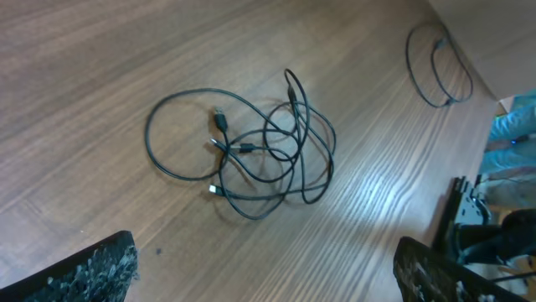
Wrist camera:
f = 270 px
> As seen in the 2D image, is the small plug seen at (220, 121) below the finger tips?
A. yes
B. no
B
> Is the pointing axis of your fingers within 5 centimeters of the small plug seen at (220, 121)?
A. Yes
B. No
B
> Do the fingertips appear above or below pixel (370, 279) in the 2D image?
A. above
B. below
A
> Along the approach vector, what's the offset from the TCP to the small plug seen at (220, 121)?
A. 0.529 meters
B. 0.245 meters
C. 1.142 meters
B
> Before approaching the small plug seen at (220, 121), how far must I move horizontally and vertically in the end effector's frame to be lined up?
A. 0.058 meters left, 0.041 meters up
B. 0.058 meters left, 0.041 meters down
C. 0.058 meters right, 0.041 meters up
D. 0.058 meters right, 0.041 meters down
B
